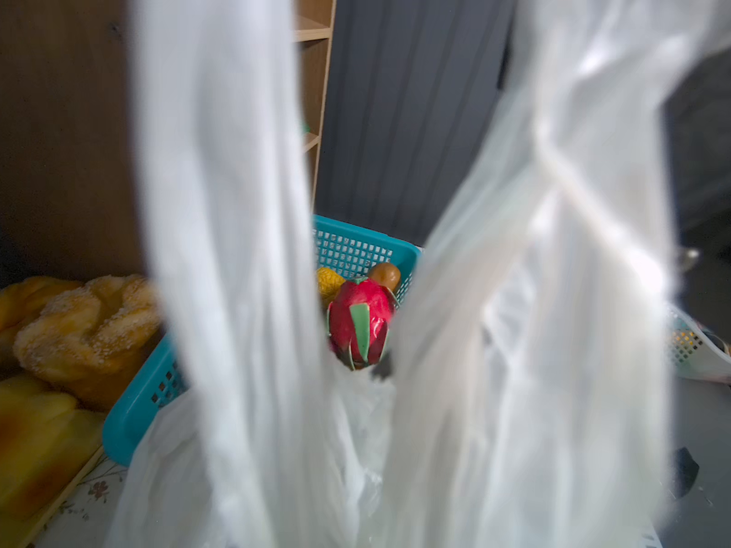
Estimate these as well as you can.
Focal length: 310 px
[request] Along the horizontal axis, is the gripper to the left of the basket at <352, 248>?
[reply] No
[request] Can you tell me whether the yellow fruit at <331, 280> is within 63 cm of the gripper's fingertips in a straight line?
[reply] Yes
